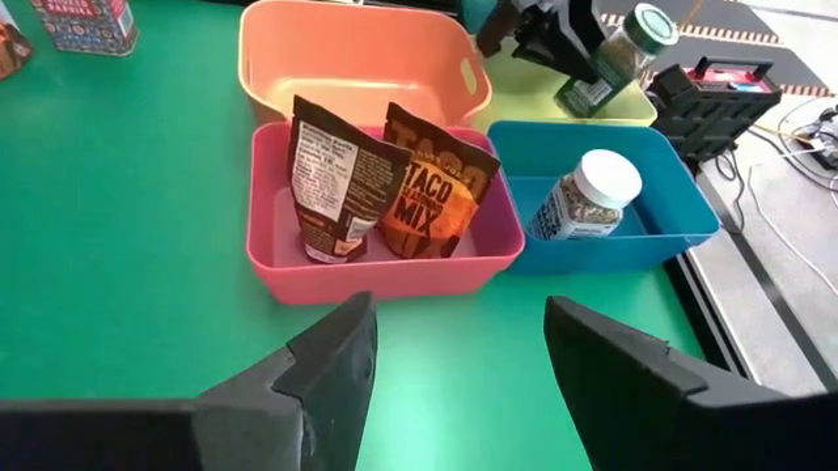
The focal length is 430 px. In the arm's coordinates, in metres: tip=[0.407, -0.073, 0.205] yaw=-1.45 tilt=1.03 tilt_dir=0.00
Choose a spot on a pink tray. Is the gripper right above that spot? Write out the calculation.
Pink tray: at (304, 281)
Where the gripper would land: (377, 459)
Error right in the image: about -0.059 m
Error up in the image: about 0.091 m
Image right, in the arm's axes = (cos(yaw), sin(yaw)) = (cos(-1.45), sin(-1.45)) = (0.121, -0.993)
Image up, in the arm's axes = (-sin(yaw), cos(yaw)) = (0.993, 0.121)
Move = error right * image right + error up * image up = -0.059 * (0.121, -0.993) + 0.091 * (0.993, 0.121) = (0.083, 0.070) m
New position = tip + move = (0.407, -0.073) + (0.083, 0.070) = (0.490, -0.003) m
Distance to move = sqrt(0.083^2 + 0.070^2) = 0.109 m
Lined up (within 0.02 m)? 0.109 >= 0.02, so no
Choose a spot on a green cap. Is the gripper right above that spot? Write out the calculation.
Green cap: at (650, 28)
Where the gripper would land: (377, 459)
Error right in the image: about 0.185 m
Error up in the image: about 0.302 m
Image right, in the arm's axes = (cos(yaw), sin(yaw)) = (cos(-1.45), sin(-1.45)) = (0.121, -0.993)
Image up, in the arm's axes = (-sin(yaw), cos(yaw)) = (0.993, 0.121)
Move = error right * image right + error up * image up = 0.185 * (0.121, -0.993) + 0.302 * (0.993, 0.121) = (0.322, -0.147) m
New position = tip + move = (0.407, -0.073) + (0.322, -0.147) = (0.729, -0.220) m
Distance to move = sqrt(0.322^2 + (-0.147)^2) = 0.354 m
Lined up (within 0.02 m)? 0.354 >= 0.02, so no
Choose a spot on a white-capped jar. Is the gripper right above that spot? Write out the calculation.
White-capped jar: at (580, 211)
Where the gripper would land: (377, 459)
Error right in the image: about 0.123 m
Error up in the image: about 0.148 m
Image right, in the arm's axes = (cos(yaw), sin(yaw)) = (cos(-1.45), sin(-1.45)) = (0.121, -0.993)
Image up, in the arm's axes = (-sin(yaw), cos(yaw)) = (0.993, 0.121)
Move = error right * image right + error up * image up = 0.123 * (0.121, -0.993) + 0.148 * (0.993, 0.121) = (0.162, -0.104) m
New position = tip + move = (0.407, -0.073) + (0.162, -0.104) = (0.569, -0.177) m
Distance to move = sqrt(0.162^2 + (-0.104)^2) = 0.193 m
Lined up (within 0.02 m)? 0.193 >= 0.02, so no
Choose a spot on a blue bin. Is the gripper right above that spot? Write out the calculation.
Blue bin: at (671, 221)
Where the gripper would land: (377, 459)
Error right in the image: about 0.254 m
Error up in the image: about 0.203 m
Image right, in the arm's axes = (cos(yaw), sin(yaw)) = (cos(-1.45), sin(-1.45)) = (0.121, -0.993)
Image up, in the arm's axes = (-sin(yaw), cos(yaw)) = (0.993, 0.121)
Move = error right * image right + error up * image up = 0.254 * (0.121, -0.993) + 0.203 * (0.993, 0.121) = (0.232, -0.228) m
New position = tip + move = (0.407, -0.073) + (0.232, -0.228) = (0.639, -0.301) m
Distance to move = sqrt(0.232^2 + (-0.228)^2) = 0.325 m
Lined up (within 0.02 m)? 0.325 >= 0.02, so no
